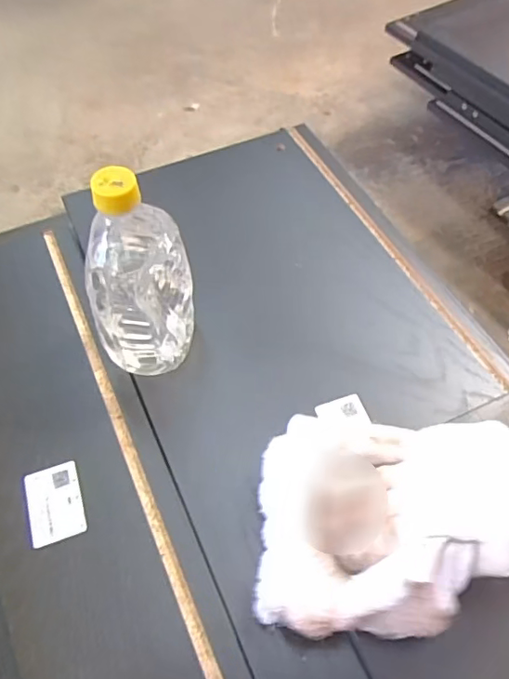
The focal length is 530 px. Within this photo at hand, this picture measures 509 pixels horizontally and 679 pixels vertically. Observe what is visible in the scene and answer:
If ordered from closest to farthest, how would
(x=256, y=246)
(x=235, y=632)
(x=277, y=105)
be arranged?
1. (x=235, y=632)
2. (x=256, y=246)
3. (x=277, y=105)

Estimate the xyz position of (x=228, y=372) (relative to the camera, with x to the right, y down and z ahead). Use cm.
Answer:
(-2.4, 3.0, 48.3)

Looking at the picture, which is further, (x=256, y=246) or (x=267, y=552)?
(x=256, y=246)

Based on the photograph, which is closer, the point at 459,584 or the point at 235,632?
the point at 459,584

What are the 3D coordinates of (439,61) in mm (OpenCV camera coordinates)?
(365, -545, 1052)

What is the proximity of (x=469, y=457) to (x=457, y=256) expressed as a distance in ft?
2.60

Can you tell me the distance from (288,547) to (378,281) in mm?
290

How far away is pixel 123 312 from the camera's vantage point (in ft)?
1.33

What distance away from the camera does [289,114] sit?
52.17 inches

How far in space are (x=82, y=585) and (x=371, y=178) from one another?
3.452 feet

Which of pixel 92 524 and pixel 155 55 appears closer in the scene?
pixel 92 524

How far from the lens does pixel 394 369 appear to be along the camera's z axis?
0.49 m

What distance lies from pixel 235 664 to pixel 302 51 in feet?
4.90

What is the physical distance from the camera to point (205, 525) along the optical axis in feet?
1.38

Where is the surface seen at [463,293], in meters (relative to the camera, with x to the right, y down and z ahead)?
(0.403, -0.089, 1.029)

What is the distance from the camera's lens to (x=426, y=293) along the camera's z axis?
0.54m

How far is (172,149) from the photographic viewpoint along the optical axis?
129.2cm

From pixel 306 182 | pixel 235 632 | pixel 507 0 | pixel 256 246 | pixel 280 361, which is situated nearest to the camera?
pixel 235 632

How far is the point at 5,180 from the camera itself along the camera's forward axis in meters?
1.21

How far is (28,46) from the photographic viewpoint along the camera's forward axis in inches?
56.41

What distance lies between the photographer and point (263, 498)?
1.313 feet

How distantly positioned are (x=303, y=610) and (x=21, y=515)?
0.750 ft

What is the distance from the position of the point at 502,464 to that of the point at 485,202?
949 millimetres
